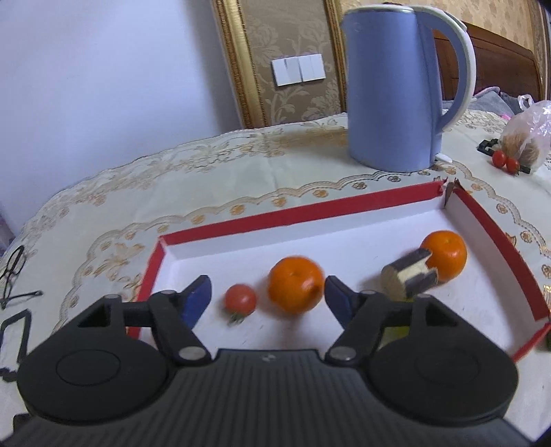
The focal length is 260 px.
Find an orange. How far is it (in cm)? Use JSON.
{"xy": [296, 289], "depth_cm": 17.0}
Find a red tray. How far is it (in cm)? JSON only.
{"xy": [310, 210], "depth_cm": 23.9}
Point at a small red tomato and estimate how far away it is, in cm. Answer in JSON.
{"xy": [240, 299], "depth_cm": 18.3}
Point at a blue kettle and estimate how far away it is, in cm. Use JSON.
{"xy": [396, 86], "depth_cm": 25.7}
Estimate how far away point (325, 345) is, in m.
0.162
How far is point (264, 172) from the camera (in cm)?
38.3
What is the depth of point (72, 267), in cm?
28.9
